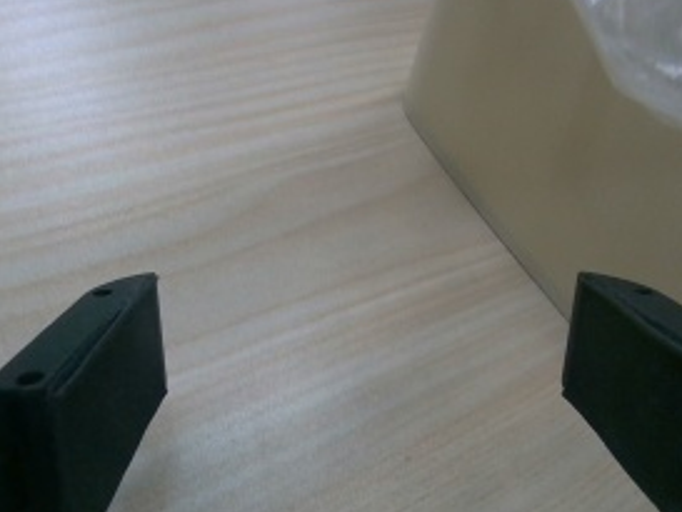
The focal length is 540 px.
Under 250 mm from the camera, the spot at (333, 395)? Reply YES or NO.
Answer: YES
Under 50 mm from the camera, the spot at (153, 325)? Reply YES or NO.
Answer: NO
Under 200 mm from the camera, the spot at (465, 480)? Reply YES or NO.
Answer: YES
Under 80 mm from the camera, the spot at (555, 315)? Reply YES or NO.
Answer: NO
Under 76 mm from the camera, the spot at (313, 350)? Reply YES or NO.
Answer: NO
